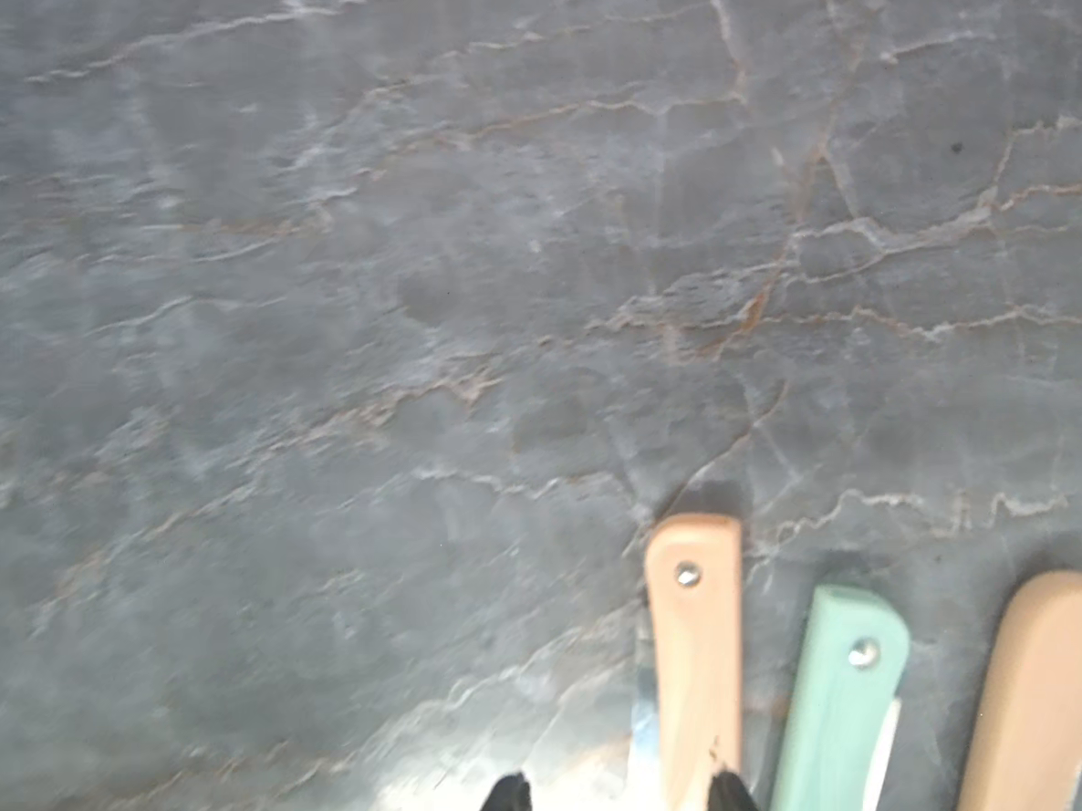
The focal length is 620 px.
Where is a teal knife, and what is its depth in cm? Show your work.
Position in the image: (840, 733)
Edges: (782, 747), (885, 768)
Size in the image = √((885 - 782)² + (768 - 747)²) = 105 px
Physical size ≈ 2.4 cm
Depth = focal length · physical size / size in the image = 620 · 2.4 / 105 = 14.2 cm
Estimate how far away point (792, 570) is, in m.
0.147
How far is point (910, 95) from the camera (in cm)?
13.7
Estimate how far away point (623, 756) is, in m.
0.152
